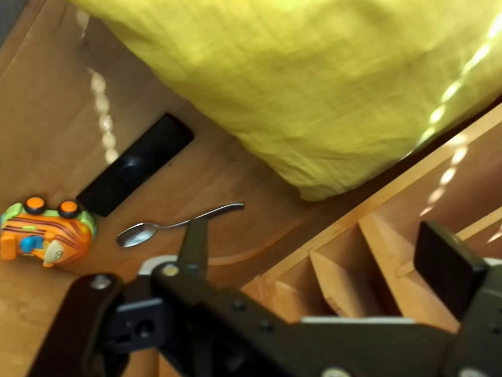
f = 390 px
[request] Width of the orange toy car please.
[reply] approx. 8.0 cm
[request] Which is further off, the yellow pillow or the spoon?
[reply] the spoon
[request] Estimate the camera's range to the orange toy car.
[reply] approx. 53.0 cm
